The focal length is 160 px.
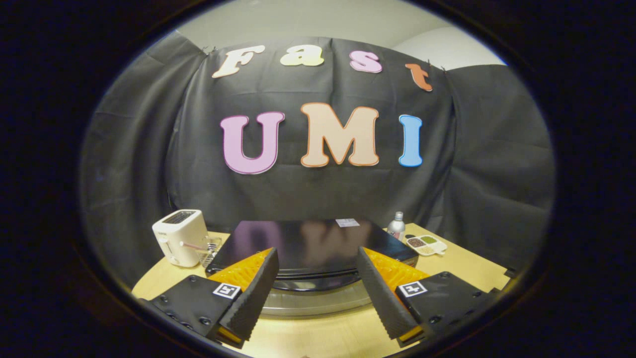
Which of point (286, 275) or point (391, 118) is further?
point (391, 118)

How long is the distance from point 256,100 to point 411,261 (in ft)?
2.785

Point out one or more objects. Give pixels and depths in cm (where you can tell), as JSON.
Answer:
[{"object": "wooden table", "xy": [472, 271]}, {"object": "white divided dish", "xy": [426, 244], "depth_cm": 49.9}, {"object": "small silver bottle", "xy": [396, 226], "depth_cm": 47.7}, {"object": "white pop-up toaster", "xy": [180, 237]}, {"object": "clear wire rack", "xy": [209, 248]}, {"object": "black toaster oven", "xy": [308, 243], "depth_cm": 28.1}]

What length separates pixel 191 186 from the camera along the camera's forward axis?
634 millimetres

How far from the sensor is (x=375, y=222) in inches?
30.26

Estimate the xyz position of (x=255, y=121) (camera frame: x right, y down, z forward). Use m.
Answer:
(-0.292, -0.328, 0.630)

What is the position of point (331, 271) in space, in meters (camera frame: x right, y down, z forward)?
(0.014, 0.137, 0.198)

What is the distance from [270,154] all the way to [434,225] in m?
1.081

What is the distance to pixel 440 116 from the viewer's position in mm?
718

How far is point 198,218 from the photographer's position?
1.467 feet

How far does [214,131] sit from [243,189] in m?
0.358

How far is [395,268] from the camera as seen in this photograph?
0.095 meters

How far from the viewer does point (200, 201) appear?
0.654 metres

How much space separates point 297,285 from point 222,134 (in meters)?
0.744

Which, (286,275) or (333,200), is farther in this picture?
(333,200)

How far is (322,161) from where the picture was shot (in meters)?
0.687

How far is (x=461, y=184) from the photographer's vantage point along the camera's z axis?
729 millimetres

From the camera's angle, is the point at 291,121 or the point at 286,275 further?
the point at 291,121
